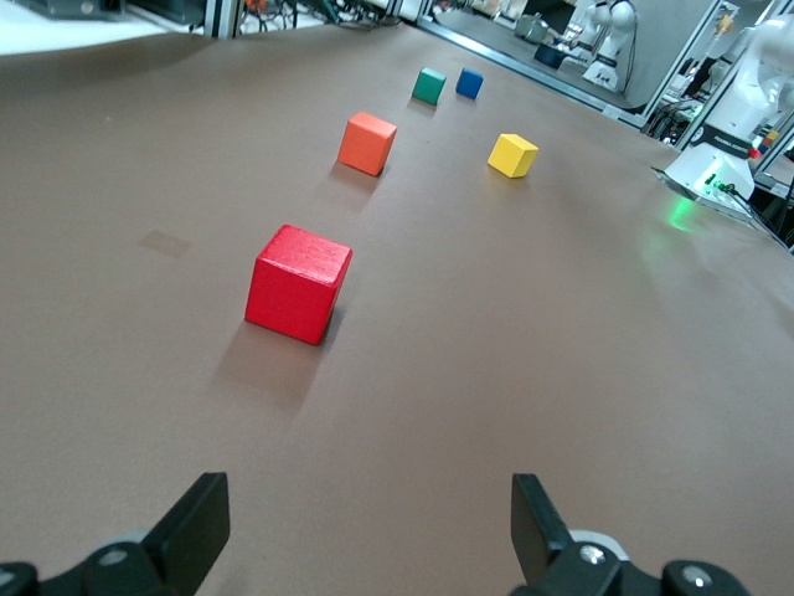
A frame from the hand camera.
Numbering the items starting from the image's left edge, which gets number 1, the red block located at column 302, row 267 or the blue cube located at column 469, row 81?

The red block.

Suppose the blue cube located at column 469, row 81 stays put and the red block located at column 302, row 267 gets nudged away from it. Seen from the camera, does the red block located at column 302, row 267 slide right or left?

Left.

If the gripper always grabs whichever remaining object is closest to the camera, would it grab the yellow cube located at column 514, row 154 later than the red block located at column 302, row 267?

Yes.

